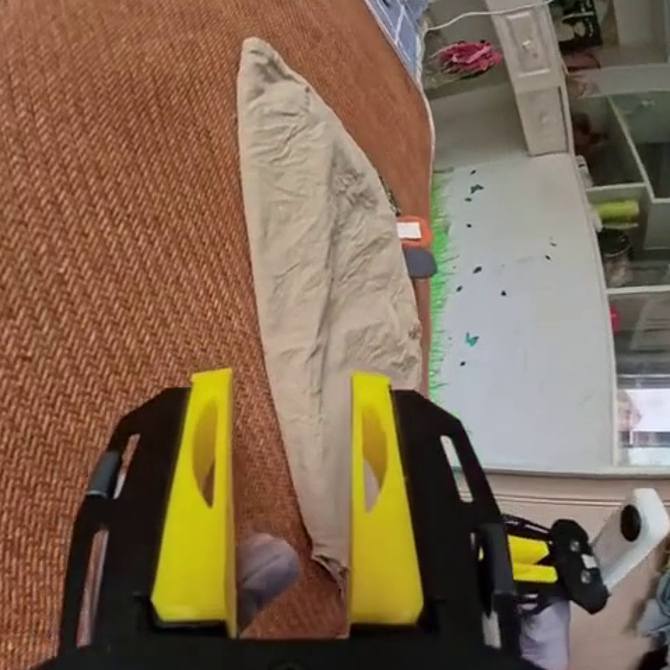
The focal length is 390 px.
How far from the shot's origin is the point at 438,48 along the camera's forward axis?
2.357 meters

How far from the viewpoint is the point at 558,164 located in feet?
9.973

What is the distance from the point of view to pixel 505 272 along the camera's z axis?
3009 millimetres

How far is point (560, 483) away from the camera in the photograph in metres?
2.333

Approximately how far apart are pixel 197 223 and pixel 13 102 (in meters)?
0.236

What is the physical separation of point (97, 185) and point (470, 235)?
3.348m

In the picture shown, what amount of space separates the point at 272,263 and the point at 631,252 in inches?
144.73

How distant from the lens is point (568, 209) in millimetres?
2895

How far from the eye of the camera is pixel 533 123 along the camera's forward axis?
2.842 metres

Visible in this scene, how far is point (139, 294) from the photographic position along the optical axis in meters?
0.352

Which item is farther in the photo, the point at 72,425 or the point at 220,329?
the point at 220,329

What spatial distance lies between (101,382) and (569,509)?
286.9 centimetres

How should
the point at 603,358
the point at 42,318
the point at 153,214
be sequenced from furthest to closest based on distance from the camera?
the point at 603,358, the point at 153,214, the point at 42,318

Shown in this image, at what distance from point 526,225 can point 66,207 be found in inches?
133.94

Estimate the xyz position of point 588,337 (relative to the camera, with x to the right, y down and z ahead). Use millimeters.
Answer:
(1806, -20, 2511)

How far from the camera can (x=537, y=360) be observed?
103.55 inches

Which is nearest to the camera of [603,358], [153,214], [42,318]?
[42,318]

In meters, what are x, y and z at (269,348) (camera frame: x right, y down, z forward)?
(-0.083, 0.017, 0.496)

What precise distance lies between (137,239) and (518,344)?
9.345 ft

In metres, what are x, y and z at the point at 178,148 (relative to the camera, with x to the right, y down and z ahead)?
(-0.175, -0.219, 0.408)

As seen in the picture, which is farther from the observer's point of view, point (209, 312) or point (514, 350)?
point (514, 350)

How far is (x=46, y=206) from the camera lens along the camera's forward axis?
0.275 m
